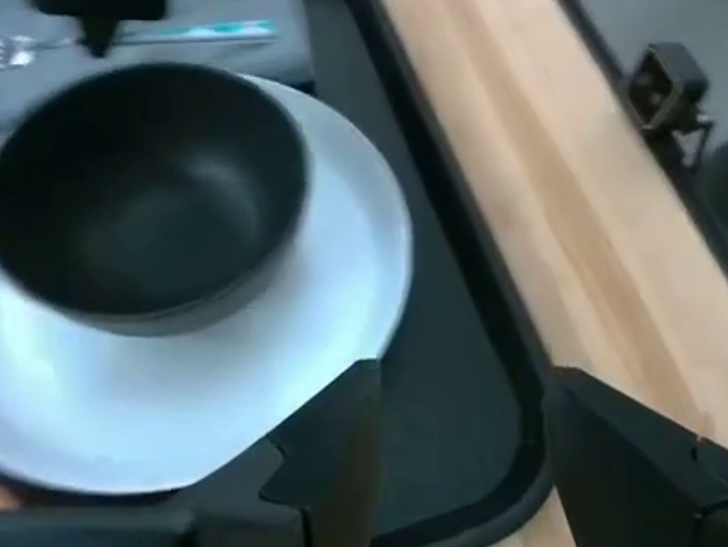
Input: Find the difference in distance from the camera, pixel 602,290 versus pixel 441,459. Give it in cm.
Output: Approximately 5.9 cm.
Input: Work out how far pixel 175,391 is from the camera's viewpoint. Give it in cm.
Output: Approximately 34.5 cm.
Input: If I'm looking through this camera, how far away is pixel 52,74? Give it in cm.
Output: Approximately 42.1 cm.
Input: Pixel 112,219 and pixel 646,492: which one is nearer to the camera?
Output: Pixel 646,492.
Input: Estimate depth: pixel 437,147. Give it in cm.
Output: Approximately 40.9 cm.
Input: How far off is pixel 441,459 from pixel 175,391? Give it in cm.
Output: Approximately 15.6 cm.
